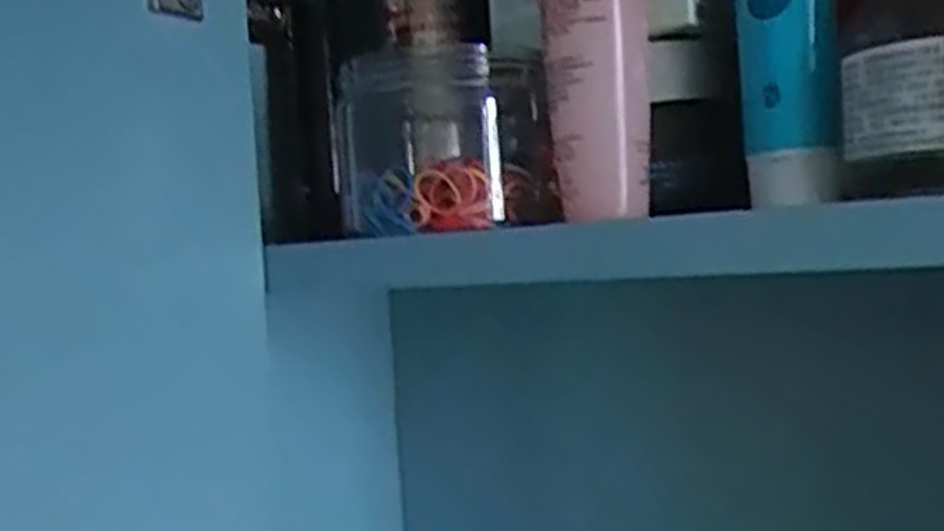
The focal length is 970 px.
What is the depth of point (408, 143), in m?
0.316
